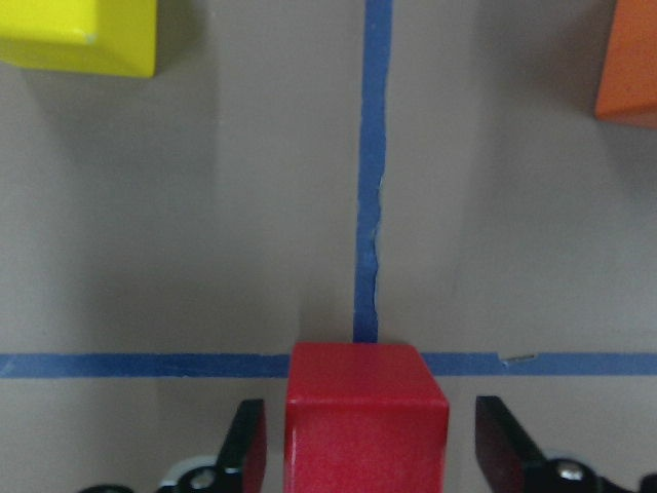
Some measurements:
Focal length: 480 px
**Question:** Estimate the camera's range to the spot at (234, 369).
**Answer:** 18.8 cm

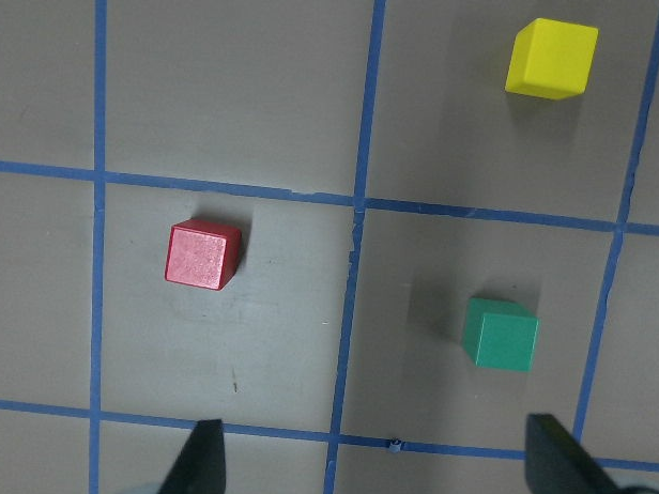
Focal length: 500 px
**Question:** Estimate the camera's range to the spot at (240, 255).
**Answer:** 46.5 cm

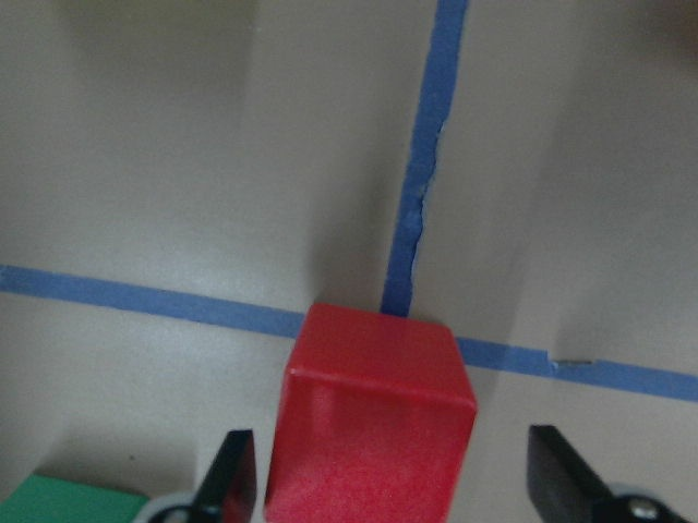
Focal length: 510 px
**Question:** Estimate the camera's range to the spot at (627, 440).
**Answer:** 17.9 cm

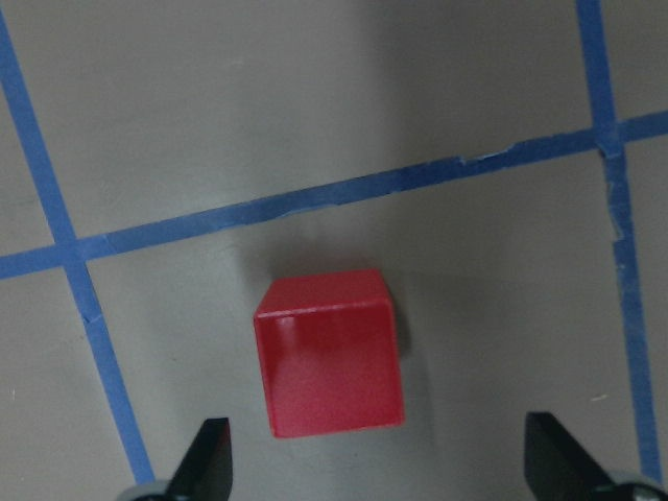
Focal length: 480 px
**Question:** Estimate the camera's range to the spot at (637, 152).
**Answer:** 20.3 cm

